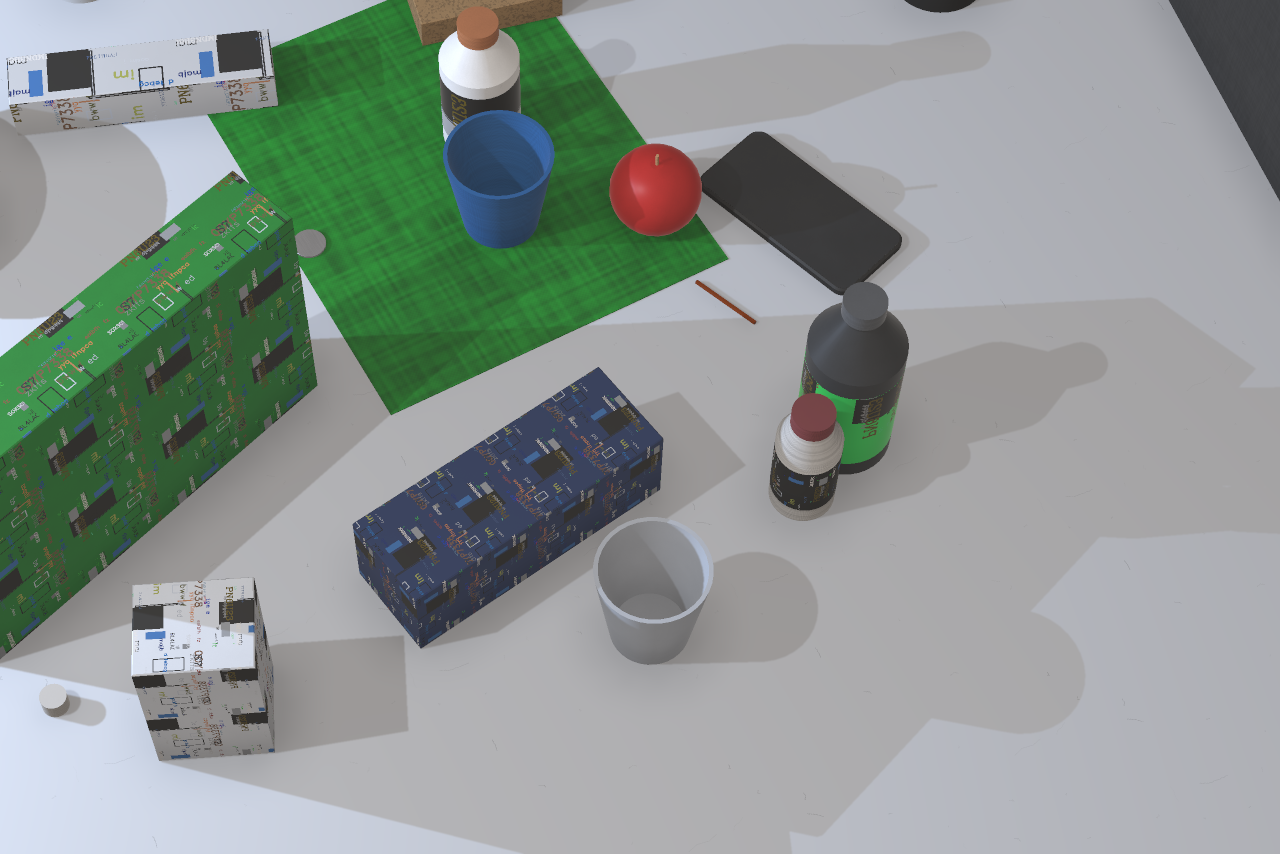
> Looking at this photo, what's the depth of the box at (508, 506)? I need it in m.
1.71
> The cap at (54, 700) — depth? I need it in m.
1.69
> distance camera pixel (996, 214)
I need it in m.
1.93
> The bottle at (478, 69) is how far from pixel (1016, 170)? I need it in m.
0.42
> what is distance of the bottle at (478, 69) to the camera
I need it in m.
1.86
> What distance is the cup at (499, 170) from the camera at? I need it in m.
1.91
> Pixel (1016, 170) vs pixel (265, 651): how much deeper into the scene is the first? I need it in m.
0.29
> How far do you reckon the box at (508, 506) is from the cap at (54, 700)? I need it in m.
0.32
